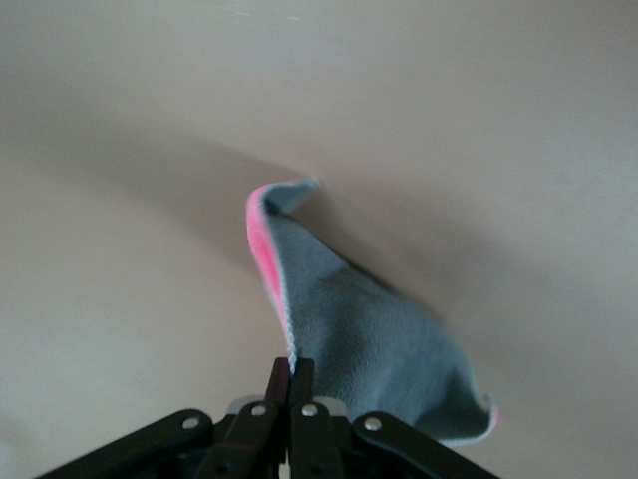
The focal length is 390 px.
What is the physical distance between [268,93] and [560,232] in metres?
0.259

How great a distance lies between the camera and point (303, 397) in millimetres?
126

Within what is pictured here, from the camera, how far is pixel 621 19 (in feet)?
0.853

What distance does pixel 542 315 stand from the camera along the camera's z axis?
337 millimetres

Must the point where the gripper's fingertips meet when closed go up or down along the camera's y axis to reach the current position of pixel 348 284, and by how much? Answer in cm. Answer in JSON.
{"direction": "up", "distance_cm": 2.4}

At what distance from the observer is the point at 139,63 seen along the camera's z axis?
0.301 m

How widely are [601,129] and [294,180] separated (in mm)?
235

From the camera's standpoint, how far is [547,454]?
1.268ft

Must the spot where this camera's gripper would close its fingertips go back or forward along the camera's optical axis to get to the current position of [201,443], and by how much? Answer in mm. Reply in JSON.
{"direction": "back", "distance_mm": 58}

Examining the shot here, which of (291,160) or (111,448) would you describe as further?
(291,160)

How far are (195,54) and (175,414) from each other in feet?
0.894

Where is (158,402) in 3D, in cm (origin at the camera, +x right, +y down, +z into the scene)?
(-17.9, 17.6, 41.8)

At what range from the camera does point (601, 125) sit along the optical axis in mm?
282

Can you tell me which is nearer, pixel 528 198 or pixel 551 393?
pixel 528 198

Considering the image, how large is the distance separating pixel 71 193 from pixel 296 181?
0.679ft

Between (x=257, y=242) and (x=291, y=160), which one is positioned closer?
(x=257, y=242)

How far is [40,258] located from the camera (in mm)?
371

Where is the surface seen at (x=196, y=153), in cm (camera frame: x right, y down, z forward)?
(-10.4, -7.3, 32.1)

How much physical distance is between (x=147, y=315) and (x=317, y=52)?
29.0cm

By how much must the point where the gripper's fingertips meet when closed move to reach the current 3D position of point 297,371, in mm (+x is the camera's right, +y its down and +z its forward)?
(2, -10, -18)

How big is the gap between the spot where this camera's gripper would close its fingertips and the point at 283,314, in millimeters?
34

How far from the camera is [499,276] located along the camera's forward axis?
1.080ft

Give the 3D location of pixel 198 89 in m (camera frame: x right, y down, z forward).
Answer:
(-0.097, -0.120, 0.303)

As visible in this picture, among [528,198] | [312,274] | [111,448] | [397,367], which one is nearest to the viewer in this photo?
[111,448]

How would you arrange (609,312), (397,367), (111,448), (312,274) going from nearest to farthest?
(111,448), (312,274), (397,367), (609,312)

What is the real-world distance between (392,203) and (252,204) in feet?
0.373

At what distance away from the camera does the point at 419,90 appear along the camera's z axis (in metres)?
0.288
